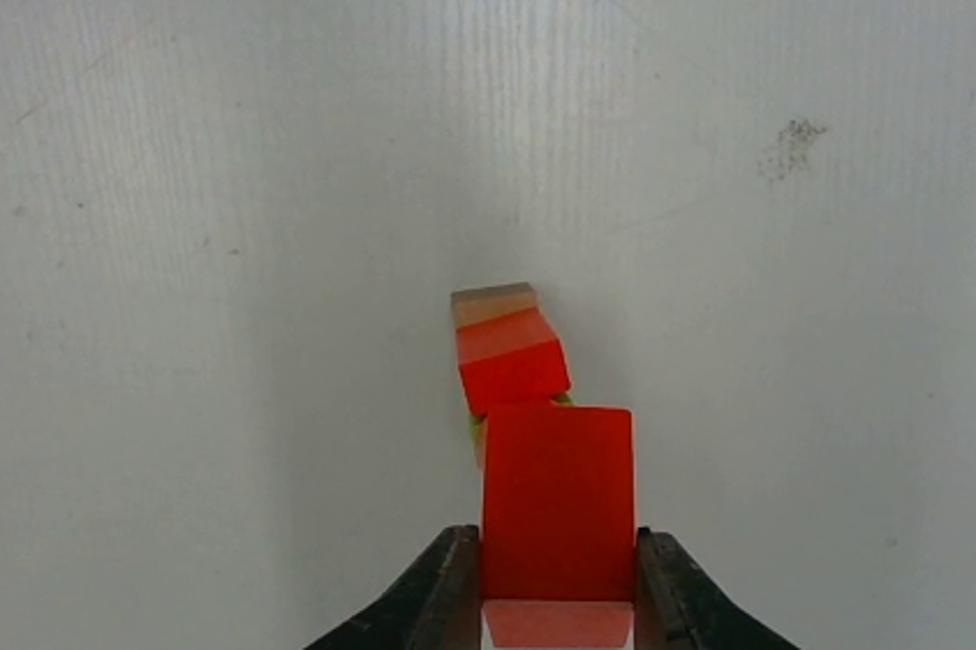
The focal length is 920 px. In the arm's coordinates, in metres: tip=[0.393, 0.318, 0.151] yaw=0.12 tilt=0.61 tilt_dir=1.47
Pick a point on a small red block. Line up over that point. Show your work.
Small red block: at (560, 503)
Spot straight below the gripper: (556, 549)
Offset right in the image: about 0.001 m
Offset up in the image: about 0.008 m
Image right, in the arm's axes = (cos(yaw), sin(yaw)) = (cos(0.12), sin(0.12)) = (0.993, 0.120)
Image up, in the arm's axes = (-sin(yaw), cos(yaw)) = (-0.120, 0.993)
Move = offset right * image right + offset up * image up = 0.001 * (0.993, 0.120) + 0.008 * (-0.120, 0.993) = (0.000, 0.008) m
New position = tip + move = (0.393, 0.318) + (0.000, 0.008) = (0.393, 0.326) m
Distance to move = sqrt(0.000^2 + 0.008^2) = 0.008 m
Lined up already (within 0.02 m)? 0.008 < 0.02, so yes
